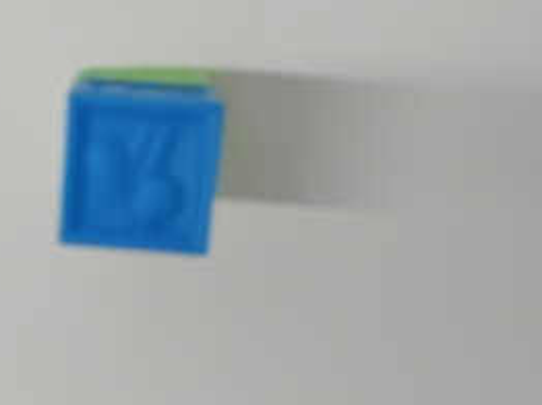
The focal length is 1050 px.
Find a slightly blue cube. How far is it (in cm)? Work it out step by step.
Location: (143, 139)
Edge pixels: (67, 160), (218, 170)
Apparent size = √((218 - 67)² + (170 - 160)²) = 151 px
True size ≈ 5.2 cm
Depth = focal length · true size / apparent size = 1050 · 5.2 / 151 = 36.2 cm
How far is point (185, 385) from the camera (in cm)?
48.9
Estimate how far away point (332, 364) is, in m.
0.486
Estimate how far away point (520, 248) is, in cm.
47.0
